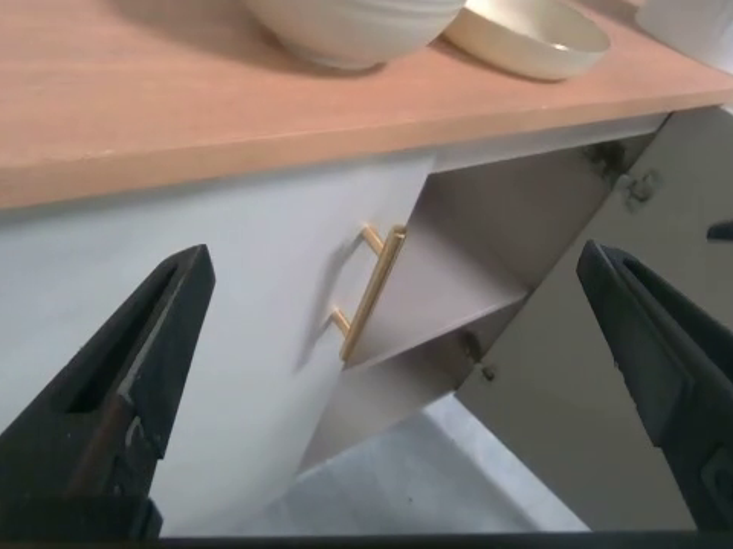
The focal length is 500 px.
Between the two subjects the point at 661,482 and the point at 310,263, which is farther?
the point at 661,482

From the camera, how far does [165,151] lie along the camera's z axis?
16.1 cm

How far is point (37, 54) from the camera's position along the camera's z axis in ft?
0.58

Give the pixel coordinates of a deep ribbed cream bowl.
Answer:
(351, 31)

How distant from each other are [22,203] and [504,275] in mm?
691

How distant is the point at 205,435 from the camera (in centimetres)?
41.2

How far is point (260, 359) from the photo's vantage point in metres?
0.36

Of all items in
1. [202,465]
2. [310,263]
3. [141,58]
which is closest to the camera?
[141,58]

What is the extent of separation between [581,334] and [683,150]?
27.4 cm

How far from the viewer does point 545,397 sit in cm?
77.9

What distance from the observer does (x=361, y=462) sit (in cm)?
90.2

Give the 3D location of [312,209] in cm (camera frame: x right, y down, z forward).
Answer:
(-2.9, -3.4, 26.6)

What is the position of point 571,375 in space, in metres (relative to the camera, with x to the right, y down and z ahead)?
(0.302, 0.150, 0.732)

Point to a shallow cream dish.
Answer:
(532, 37)

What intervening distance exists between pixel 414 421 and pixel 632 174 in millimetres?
618

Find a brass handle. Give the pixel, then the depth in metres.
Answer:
(371, 290), 0.359 metres

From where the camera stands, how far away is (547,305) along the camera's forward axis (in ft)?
2.37

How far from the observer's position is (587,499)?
2.620 ft

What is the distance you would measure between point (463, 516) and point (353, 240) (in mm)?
761

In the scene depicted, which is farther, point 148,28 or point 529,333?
point 529,333
